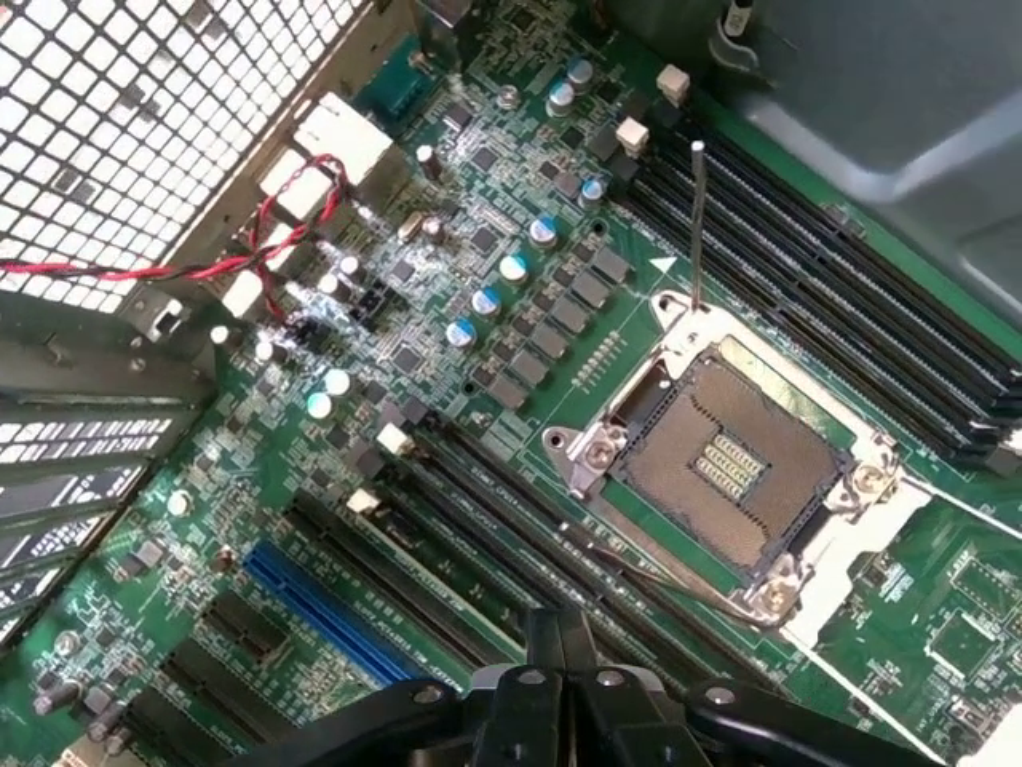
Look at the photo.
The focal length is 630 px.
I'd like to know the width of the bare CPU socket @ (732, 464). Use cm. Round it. The breadth of the bare CPU socket @ (732, 464) is about 6 centimetres.
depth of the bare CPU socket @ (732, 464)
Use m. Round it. The depth of the bare CPU socket @ (732, 464) is 0.20 metres.
